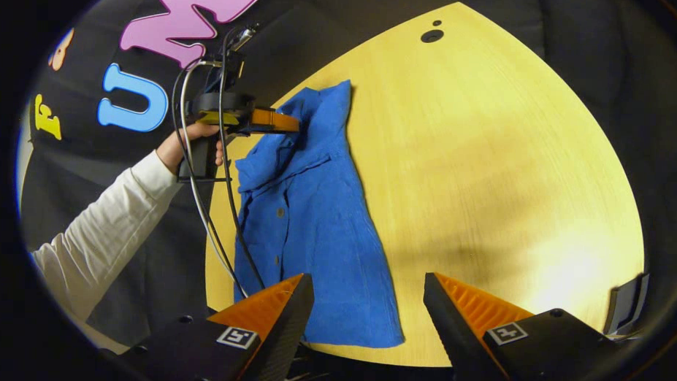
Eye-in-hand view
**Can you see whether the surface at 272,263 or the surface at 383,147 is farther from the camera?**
surface at 272,263

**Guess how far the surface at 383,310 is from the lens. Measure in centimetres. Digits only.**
27.4

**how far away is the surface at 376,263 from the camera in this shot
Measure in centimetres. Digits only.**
30.6

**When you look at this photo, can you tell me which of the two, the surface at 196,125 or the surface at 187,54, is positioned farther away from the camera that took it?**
surface at 187,54

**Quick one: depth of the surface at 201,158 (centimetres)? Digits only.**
30.3

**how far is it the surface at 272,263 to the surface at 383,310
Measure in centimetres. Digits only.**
26.3

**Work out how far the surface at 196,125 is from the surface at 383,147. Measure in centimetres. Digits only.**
29.9

